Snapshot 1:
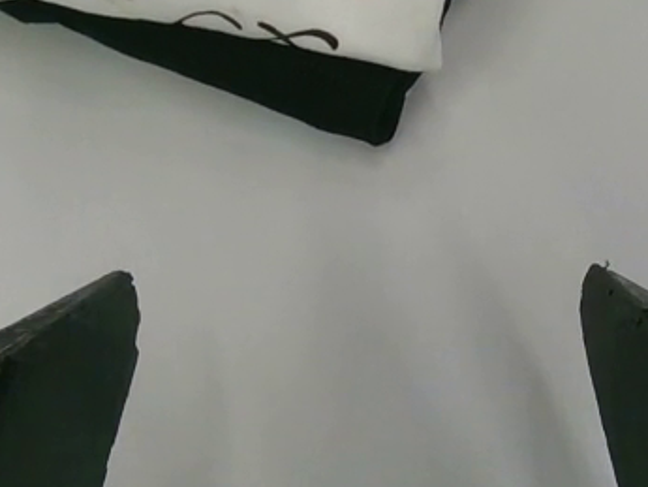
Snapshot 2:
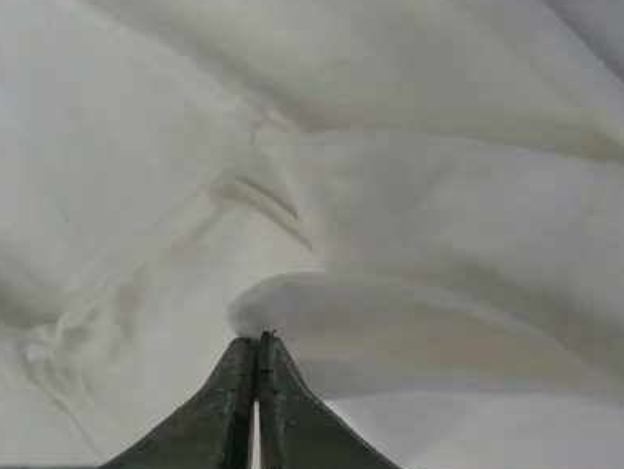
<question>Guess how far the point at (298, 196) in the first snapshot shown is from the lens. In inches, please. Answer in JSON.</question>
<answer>{"estimate_in": 10.5}</answer>
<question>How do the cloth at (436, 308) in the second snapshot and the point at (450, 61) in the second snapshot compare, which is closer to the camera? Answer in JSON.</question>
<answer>{"estimate": "point at (450, 61) in the second snapshot"}</answer>
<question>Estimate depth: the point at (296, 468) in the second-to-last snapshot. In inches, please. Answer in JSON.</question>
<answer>{"estimate_in": 9.1}</answer>
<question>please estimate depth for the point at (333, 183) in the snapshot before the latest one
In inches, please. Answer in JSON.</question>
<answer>{"estimate_in": 10.4}</answer>
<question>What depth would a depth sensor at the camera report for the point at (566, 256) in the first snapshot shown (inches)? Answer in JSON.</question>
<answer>{"estimate_in": 9.1}</answer>
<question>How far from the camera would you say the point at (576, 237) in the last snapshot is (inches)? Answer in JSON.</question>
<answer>{"estimate_in": 6.9}</answer>
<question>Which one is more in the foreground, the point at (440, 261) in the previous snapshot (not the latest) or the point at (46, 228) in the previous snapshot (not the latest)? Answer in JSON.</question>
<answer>{"estimate": "point at (440, 261) in the previous snapshot (not the latest)"}</answer>
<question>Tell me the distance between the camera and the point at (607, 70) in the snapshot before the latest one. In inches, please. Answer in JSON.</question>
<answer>{"estimate_in": 9.9}</answer>
